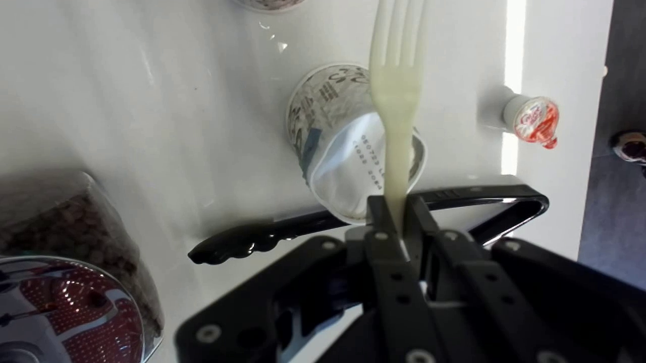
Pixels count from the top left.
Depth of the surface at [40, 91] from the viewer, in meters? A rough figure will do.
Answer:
Estimated at 0.27 m.
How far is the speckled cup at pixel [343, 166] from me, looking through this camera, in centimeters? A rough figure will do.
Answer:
About 20 cm from the camera.
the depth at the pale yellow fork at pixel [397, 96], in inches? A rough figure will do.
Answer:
Somewhere near 7 in.
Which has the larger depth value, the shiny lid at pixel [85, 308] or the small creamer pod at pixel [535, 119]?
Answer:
That would be the small creamer pod.
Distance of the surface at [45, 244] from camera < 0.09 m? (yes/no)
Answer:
No
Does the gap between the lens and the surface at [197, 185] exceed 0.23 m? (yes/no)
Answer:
Yes
